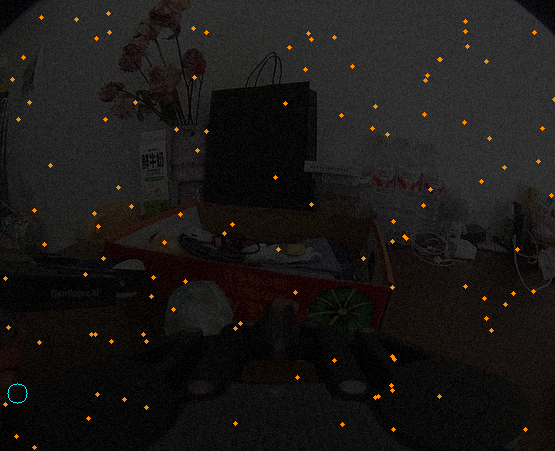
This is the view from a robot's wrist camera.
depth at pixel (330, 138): 23.3 in.
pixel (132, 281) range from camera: 6.1 in.
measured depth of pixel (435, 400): 1.7 in.
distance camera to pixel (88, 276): 4.7 in.
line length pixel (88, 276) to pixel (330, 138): 23.9 in.
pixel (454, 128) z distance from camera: 18.9 in.
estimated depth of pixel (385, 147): 21.1 in.
